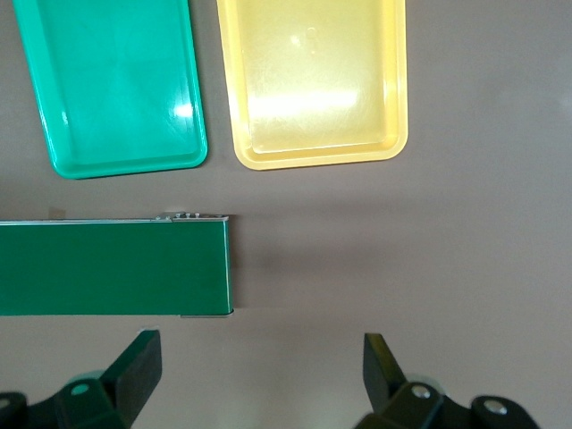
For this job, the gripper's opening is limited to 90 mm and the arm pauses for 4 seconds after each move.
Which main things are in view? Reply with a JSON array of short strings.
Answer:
["green tray", "yellow tray", "dark-green conveyor belt", "black gripper fingers"]
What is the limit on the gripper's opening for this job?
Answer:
90 mm
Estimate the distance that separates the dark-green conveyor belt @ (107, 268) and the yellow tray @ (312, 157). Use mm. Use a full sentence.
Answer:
The dark-green conveyor belt @ (107, 268) and the yellow tray @ (312, 157) sit about 359 millimeters from each other.
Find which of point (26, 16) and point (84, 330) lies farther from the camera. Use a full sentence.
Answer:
Comparing point (26, 16) with point (84, 330), the object at greater depth is point (84, 330).
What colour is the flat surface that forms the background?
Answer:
Grey
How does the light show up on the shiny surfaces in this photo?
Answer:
It shows up as bright, whitish glare reflections.
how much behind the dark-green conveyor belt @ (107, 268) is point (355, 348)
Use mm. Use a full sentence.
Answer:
How much farther point (355, 348) is than the dark-green conveyor belt @ (107, 268) from the camera: 93 millimeters.
